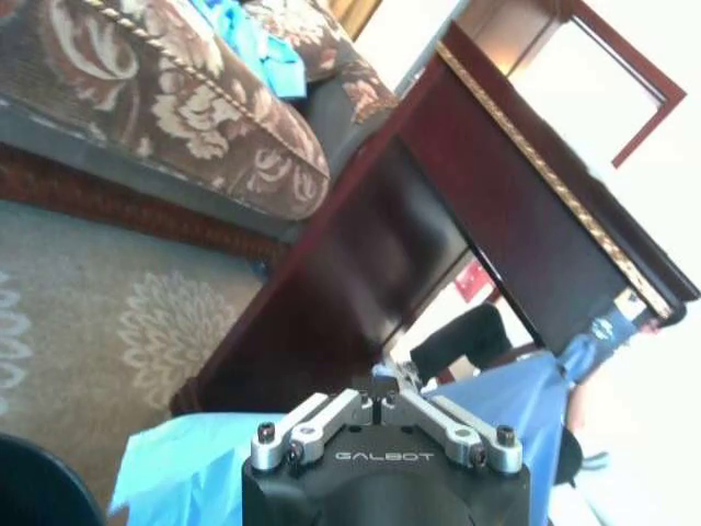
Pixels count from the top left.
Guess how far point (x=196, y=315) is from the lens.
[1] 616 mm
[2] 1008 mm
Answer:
[2] 1008 mm
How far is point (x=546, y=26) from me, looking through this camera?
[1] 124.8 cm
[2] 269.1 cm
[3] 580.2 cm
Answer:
[2] 269.1 cm
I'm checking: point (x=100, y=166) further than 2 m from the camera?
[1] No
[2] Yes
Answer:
[1] No
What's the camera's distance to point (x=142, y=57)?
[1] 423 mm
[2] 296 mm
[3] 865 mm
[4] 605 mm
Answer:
[4] 605 mm
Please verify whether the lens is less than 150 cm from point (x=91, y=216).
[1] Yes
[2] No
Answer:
[1] Yes
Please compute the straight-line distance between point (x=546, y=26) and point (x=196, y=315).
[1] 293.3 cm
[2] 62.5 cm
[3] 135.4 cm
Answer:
[1] 293.3 cm
